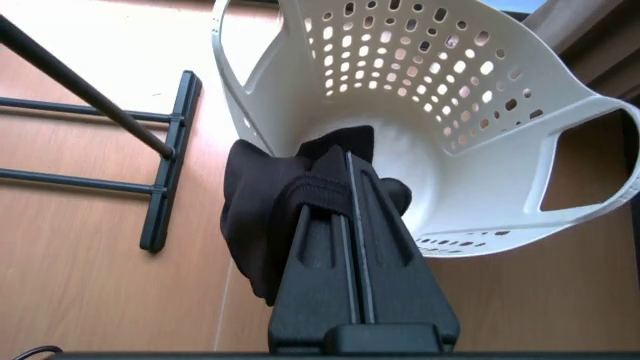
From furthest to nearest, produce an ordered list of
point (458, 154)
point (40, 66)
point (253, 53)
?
point (253, 53) → point (458, 154) → point (40, 66)

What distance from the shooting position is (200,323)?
0.636 meters

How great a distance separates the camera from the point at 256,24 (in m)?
0.819

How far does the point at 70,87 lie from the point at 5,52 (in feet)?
2.025

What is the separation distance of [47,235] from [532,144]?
3.000 ft

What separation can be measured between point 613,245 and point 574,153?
213 millimetres

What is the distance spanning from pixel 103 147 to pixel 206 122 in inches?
9.36

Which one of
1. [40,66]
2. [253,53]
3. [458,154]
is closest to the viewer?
[40,66]

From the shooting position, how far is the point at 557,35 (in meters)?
0.526

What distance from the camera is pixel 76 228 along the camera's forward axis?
677 mm

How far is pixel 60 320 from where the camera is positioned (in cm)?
63.0

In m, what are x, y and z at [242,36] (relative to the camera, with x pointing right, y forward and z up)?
(-0.193, 0.810, 0.368)

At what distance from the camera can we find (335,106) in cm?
71.1

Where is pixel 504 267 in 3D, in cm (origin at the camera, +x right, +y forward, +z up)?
(38.8, 66.9, -17.9)

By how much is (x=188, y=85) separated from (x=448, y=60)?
0.551 metres

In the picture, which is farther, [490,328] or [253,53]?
[253,53]

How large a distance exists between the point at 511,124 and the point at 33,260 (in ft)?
3.069

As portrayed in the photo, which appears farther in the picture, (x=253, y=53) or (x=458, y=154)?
(x=253, y=53)

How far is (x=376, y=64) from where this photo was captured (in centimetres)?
62.1

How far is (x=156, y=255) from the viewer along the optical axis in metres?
0.667

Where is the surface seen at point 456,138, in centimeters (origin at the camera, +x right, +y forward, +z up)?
(26.6, 62.1, 8.4)

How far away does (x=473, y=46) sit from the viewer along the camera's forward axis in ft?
1.635

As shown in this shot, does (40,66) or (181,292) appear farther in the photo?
(181,292)
